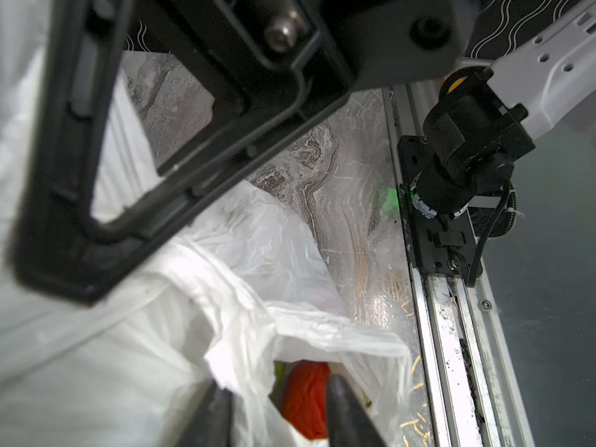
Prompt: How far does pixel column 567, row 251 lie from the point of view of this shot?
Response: About 389 millimeters.

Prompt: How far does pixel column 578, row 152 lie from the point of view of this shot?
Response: About 468 millimeters.

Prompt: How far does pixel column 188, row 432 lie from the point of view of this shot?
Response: About 72 millimeters.

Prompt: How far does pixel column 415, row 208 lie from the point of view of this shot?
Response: About 389 millimeters.

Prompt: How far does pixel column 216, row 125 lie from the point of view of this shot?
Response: About 82 millimeters.

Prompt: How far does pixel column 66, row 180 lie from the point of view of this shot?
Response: About 51 millimeters.

